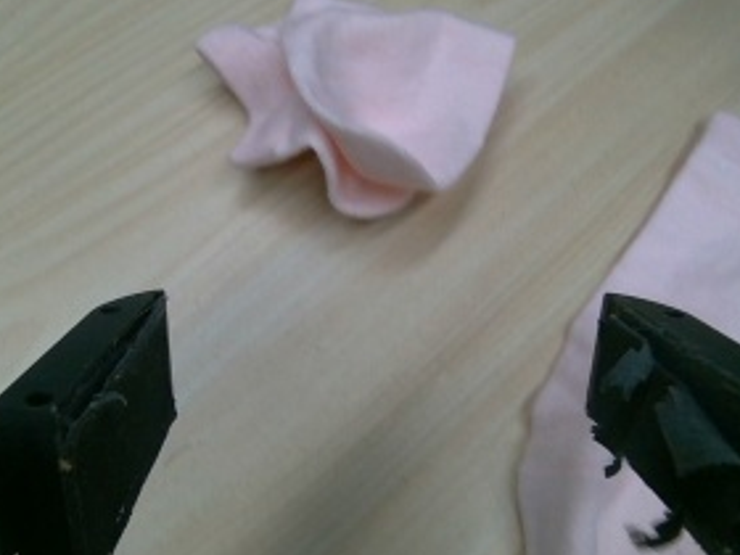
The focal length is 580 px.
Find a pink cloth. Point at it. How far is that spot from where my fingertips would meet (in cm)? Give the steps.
Where the fingertips would meet: at (379, 334), depth ≈ 11.4 cm
Pink cloth: at (366, 85), depth ≈ 18.9 cm
Ahead = object depth - fingertip depth = 18.9 - 11.4 = 7.5 cm
Right of the fingertips ≈ 0.2 cm
Down from the fingertips ≈ -7.7 cm
Total distance = √(ahead² + right² + down²) = √(7.5² + 0.2² + (-7.7)²) = 10.8 cm
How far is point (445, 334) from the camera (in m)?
0.173
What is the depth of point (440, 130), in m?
0.187
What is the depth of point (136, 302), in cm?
9.3
